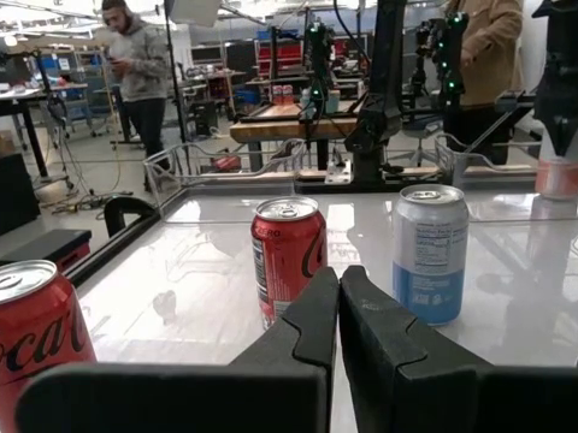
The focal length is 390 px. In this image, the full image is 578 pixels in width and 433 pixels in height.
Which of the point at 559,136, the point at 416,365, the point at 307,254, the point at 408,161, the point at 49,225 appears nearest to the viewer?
the point at 416,365

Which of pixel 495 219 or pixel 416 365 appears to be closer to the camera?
pixel 416 365

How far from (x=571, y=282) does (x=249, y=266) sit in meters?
0.374

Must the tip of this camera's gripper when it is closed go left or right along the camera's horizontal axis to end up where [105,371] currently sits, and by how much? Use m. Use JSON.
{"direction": "left", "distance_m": 0.031}

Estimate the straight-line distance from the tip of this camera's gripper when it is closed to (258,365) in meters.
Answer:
0.056

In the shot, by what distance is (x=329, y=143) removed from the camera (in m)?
1.648

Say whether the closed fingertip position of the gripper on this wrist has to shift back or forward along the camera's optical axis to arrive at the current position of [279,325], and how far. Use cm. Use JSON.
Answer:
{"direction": "back", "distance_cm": 3.8}

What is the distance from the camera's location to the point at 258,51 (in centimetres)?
416.4

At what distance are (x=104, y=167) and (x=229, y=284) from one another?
163.32 inches

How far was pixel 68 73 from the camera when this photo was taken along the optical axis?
428.2 cm

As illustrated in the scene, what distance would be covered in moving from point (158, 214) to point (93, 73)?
4.586m

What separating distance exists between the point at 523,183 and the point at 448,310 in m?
0.464

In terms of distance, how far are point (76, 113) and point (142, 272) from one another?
4.692 metres

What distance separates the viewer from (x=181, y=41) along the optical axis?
4.397 metres

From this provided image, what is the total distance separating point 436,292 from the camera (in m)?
0.337

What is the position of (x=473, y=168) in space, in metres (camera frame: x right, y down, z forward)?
(0.339, -0.087, 0.701)

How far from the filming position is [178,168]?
2.630 feet

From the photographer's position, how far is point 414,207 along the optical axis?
326 millimetres

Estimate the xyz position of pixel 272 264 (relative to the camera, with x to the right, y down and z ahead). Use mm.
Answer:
(-13, 40, 326)

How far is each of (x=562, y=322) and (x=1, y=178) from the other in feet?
12.336

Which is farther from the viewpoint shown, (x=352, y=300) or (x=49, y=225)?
(x=49, y=225)

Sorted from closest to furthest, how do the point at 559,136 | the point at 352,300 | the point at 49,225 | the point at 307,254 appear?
1. the point at 352,300
2. the point at 307,254
3. the point at 559,136
4. the point at 49,225

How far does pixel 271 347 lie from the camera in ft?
0.207

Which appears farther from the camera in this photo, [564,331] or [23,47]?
[23,47]

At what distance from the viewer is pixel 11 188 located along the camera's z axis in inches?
125.95

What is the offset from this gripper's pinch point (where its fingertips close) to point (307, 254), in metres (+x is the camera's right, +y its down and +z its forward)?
(0.001, 0.011, 0.215)

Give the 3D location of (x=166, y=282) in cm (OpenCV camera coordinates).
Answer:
(-15.1, 8.2, 49.0)
